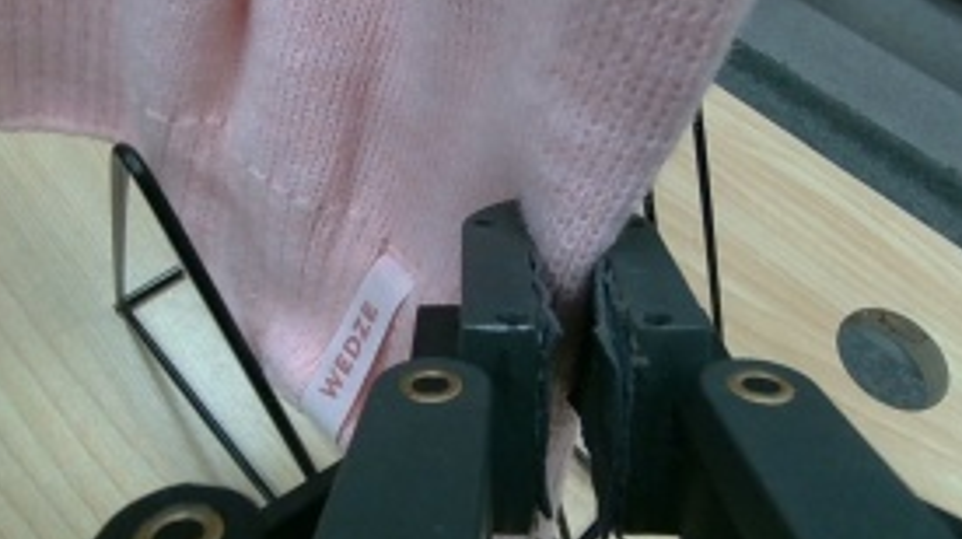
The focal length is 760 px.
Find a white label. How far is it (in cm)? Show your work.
Pixel: (355, 337)
Endpoints: (316, 423), (395, 262)
Apparent size = sqrt((395 - 316)**2 + (423 - 262)**2) = 179 px
Actual size ~ 4.2 cm
Depth = focal length * actual size / apparent size = 760 * 4.2 / 179 = 17.8 cm
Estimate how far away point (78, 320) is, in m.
0.299
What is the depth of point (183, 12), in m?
0.152
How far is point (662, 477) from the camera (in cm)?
8.0
